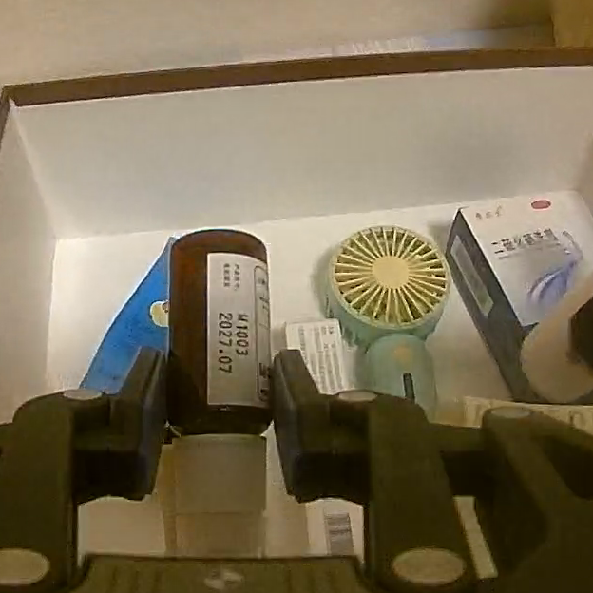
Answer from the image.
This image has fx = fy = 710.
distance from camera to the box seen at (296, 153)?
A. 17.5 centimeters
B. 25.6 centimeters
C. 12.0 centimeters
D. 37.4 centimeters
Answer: D
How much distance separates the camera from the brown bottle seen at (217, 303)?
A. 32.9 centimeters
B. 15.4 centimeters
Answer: B
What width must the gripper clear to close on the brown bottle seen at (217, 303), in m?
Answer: 0.022 meters.
